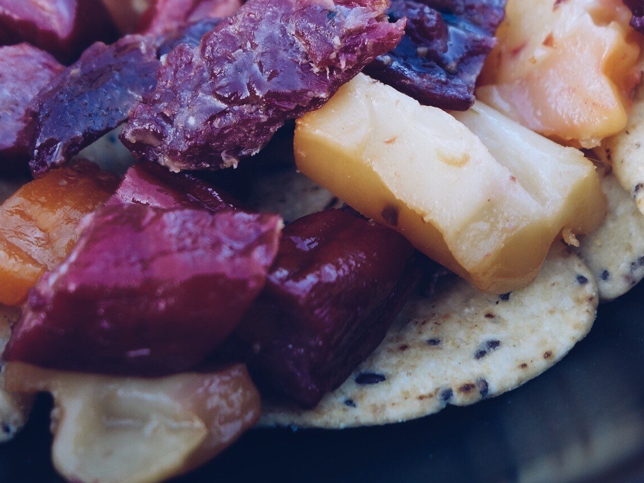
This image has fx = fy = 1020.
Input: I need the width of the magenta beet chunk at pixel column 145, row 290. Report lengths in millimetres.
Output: Maybe 19 mm.
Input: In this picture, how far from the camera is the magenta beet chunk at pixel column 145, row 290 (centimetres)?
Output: About 10 cm.
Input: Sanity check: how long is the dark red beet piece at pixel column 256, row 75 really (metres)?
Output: Approximately 0.03 m.
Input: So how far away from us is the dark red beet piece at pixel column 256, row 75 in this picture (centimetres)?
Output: Somewhere near 12 cm.
